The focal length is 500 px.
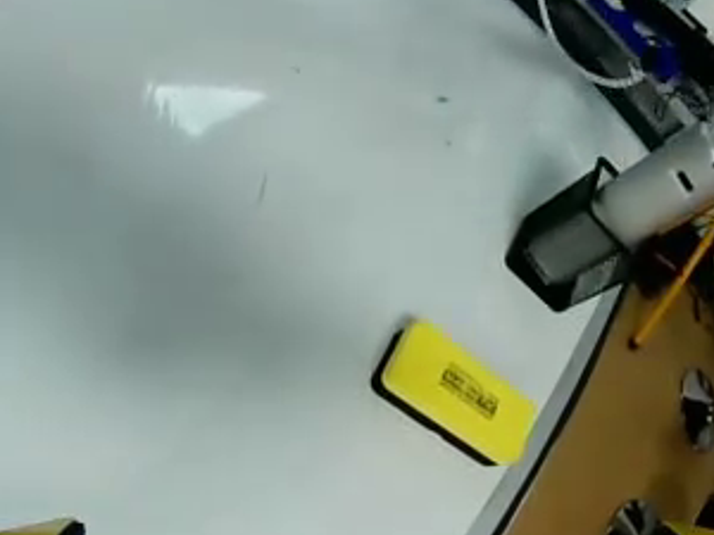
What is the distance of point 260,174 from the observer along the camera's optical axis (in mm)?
336

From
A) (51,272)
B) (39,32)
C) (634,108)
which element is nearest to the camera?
(51,272)

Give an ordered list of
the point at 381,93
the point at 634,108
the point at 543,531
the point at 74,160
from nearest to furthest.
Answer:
the point at 74,160, the point at 381,93, the point at 634,108, the point at 543,531

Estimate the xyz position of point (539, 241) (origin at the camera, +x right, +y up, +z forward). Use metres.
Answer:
(0.147, 0.023, 0.389)

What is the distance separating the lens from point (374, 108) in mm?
411

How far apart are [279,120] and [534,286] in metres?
0.243

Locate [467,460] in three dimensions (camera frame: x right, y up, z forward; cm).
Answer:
(7.4, -12.8, 31.1)

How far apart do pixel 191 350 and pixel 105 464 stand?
0.264ft

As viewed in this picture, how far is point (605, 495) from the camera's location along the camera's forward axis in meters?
1.341

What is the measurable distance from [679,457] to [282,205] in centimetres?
197.2

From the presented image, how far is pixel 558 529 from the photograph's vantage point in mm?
1223

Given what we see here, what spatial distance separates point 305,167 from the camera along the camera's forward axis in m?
0.354

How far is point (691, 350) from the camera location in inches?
73.97

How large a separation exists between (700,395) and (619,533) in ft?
2.924

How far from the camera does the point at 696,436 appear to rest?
1655mm

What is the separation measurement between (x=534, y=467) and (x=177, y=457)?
0.819 ft

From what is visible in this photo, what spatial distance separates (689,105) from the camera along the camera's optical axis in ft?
5.170

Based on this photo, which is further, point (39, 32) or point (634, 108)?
point (634, 108)

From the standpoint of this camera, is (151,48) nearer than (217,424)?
No

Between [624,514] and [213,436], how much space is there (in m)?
1.588

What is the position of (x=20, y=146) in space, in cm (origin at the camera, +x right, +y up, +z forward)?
(-21.9, 8.5, 26.8)

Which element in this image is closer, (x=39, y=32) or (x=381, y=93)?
(x=39, y=32)

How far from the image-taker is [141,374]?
0.251 metres
